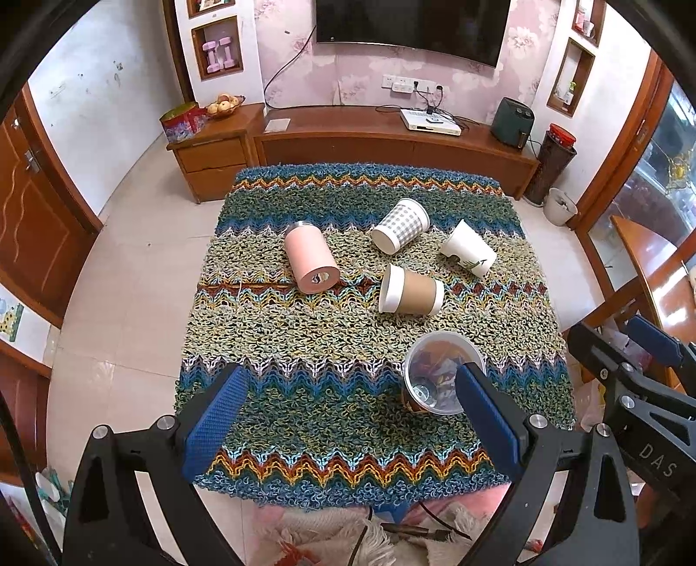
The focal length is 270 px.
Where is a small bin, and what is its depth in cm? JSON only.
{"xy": [560, 207], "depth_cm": 135.6}
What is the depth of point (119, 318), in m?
1.042
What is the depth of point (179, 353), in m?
0.988
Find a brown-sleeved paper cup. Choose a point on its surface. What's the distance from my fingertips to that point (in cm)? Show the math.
Where the fingertips would meet: pixel (348, 361), depth ≈ 13.1 cm
Brown-sleeved paper cup: pixel (411, 290), depth ≈ 35.5 cm
Ahead = object depth - fingertip depth = 35.5 - 13.1 = 22.4 cm
Right of the fingertips ≈ 8.4 cm
Down from the fingertips ≈ -3.6 cm
Distance = √(ahead² + right² + down²) = √(22.4² + 8.4² + (-3.6)²) = 24.2 cm
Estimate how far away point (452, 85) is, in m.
1.229
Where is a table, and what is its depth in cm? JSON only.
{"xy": [349, 444], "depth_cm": 31.0}
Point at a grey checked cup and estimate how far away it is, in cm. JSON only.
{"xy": [400, 225], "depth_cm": 41.6}
